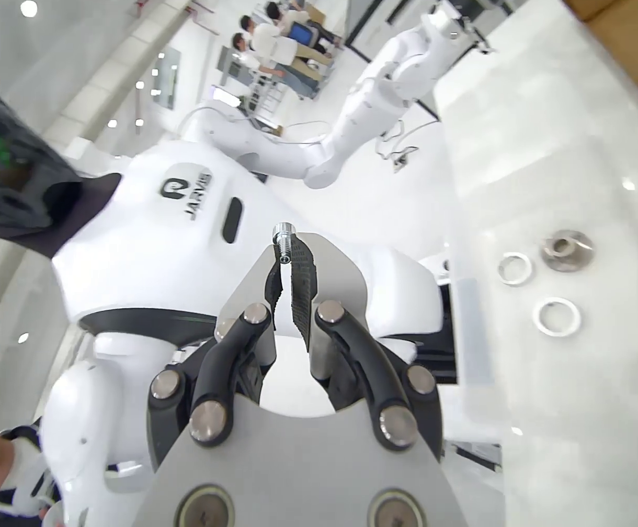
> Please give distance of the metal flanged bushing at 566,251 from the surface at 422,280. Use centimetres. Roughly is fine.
23 cm
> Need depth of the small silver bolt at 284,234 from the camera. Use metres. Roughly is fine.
0.12 m
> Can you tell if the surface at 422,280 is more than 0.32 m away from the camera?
yep
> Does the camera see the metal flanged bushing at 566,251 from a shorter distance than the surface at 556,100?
yep
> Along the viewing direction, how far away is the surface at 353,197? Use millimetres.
2154 mm
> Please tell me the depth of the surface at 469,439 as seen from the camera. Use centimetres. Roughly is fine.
71 cm
